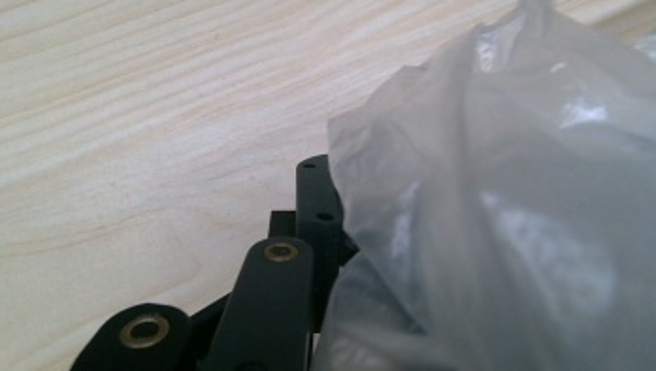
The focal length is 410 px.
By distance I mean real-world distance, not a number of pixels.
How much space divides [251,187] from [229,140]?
0.021 m

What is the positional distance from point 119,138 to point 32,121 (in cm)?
3.6

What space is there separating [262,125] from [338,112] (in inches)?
1.16

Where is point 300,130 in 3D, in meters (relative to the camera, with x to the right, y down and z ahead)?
(-0.011, -0.021, 0.156)

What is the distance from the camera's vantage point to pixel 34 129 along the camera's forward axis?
15.2 cm

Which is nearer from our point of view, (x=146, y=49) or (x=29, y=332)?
(x=29, y=332)

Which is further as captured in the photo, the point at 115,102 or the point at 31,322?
the point at 115,102

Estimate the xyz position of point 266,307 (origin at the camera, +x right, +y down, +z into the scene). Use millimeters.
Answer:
(-9, 18, 59)

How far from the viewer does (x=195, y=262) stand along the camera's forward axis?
0.141 m

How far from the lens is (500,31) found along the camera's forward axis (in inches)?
6.75

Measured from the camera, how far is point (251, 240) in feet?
0.472

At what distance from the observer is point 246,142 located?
6.06 inches

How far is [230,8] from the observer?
0.170 meters

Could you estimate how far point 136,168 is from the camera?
5.88 inches

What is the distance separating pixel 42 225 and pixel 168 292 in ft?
0.177

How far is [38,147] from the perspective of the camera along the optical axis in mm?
150

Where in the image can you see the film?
(517,226)
